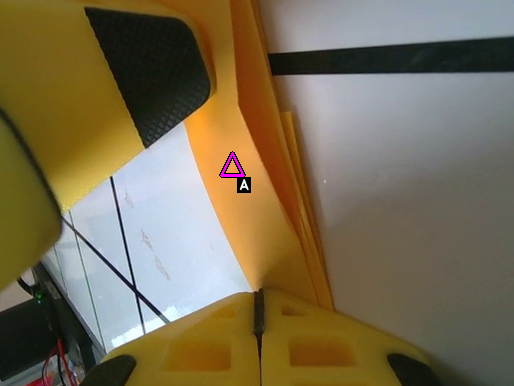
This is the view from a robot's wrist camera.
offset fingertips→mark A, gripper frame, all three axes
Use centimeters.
left: 0.6 cm, up: 3.4 cm, forward: 1.1 cm
